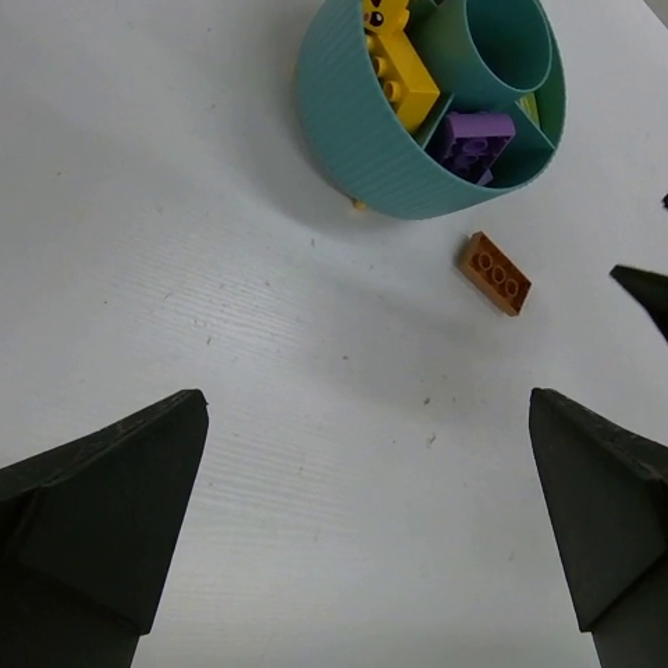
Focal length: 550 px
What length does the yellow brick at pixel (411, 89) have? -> It measures roughly 43 mm.
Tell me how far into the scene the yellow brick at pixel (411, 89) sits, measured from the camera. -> Maybe 253 mm.
